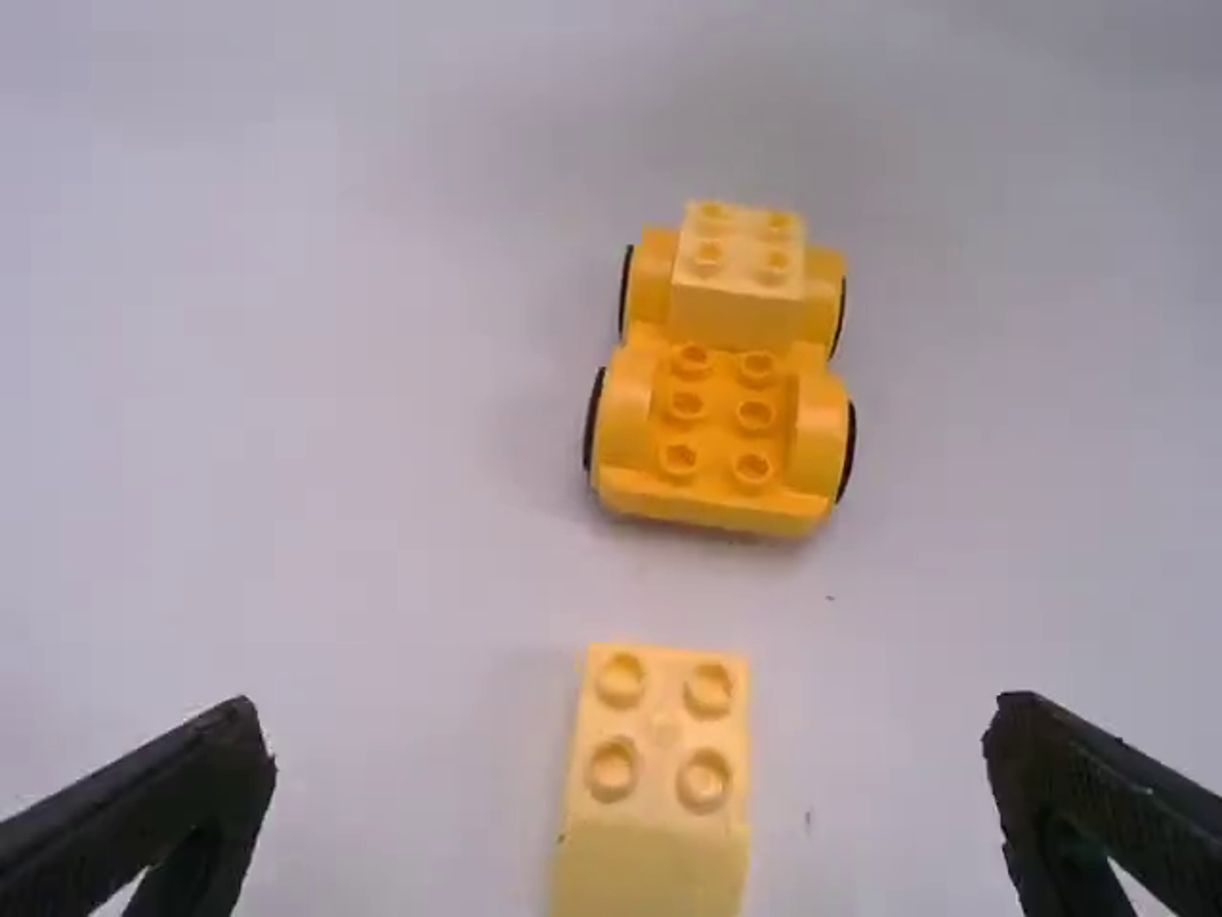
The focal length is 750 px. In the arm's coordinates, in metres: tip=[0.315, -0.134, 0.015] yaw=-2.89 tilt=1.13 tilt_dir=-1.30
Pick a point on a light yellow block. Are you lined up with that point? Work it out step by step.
Light yellow block: at (739, 281)
Spot straight below the gripper: (637, 810)
Error right in the picture ≈ 0.025 m
Error up in the picture ≈ 0.111 m
Picture right, in the arm's axes = (cos(yaw), sin(yaw)) = (cos(-2.89), sin(-2.89)) = (-0.969, -0.249)
Picture up, in the arm's axes = (-sin(yaw), cos(yaw)) = (0.249, -0.969)
Move = error right × picture right + error up × picture up = 0.025 × (-0.969, -0.249) + 0.111 × (0.249, -0.969) = (0.003, -0.114) m
Target = tip + move = (0.315, -0.134) + (0.003, -0.114) = (0.318, -0.248) m
Length of the move = √(0.003² + (-0.114)²) = 0.114 m
Lined up (within 0.02 m)? 0.114 ≥ 0.02, so no
